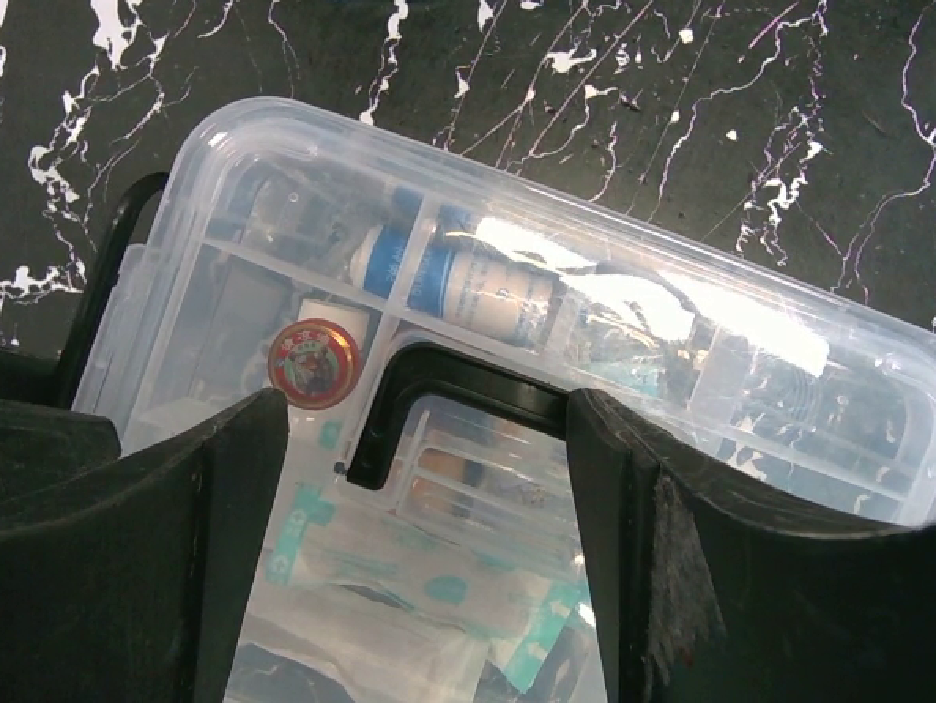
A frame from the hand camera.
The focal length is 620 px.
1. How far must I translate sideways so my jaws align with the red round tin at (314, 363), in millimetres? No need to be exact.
left 32
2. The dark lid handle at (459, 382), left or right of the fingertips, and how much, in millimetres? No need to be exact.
right 8
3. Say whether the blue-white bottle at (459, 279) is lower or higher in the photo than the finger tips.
higher
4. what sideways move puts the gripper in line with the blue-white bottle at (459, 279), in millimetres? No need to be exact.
right 8
